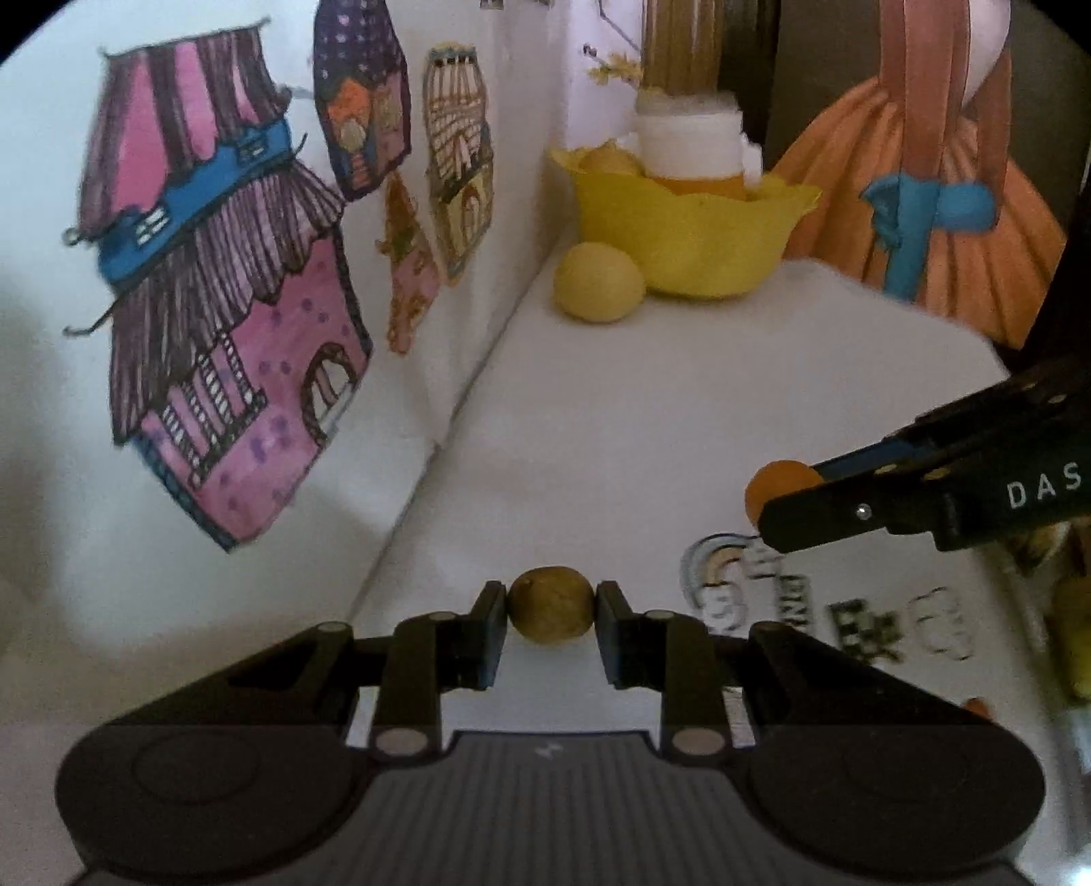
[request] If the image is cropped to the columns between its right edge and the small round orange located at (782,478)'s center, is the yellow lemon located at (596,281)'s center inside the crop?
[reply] No
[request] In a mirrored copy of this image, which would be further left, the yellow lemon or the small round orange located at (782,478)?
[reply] The small round orange
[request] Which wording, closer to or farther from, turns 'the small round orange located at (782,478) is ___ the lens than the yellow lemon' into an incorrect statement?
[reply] Farther from
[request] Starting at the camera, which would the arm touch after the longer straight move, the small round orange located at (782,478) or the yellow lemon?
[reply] The yellow lemon
